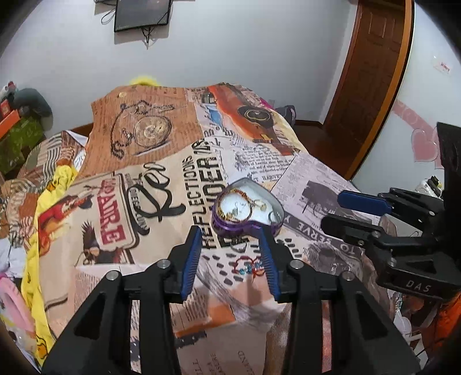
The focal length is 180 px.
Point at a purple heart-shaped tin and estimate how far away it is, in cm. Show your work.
Pixel: (247, 210)
Edge pixels: (211, 209), (282, 206)
Span in pixels = √((282 - 211)² + (209 - 206)²) = 71 px
True span ≈ 10.2 cm
Distance from the camera = focal length · true span / span in pixels = 180 · 10.2 / 71 = 25.9 cm
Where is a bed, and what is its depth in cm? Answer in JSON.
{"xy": [161, 184], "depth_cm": 31.9}
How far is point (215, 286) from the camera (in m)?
0.176
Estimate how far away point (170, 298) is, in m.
0.064
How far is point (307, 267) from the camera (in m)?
0.074
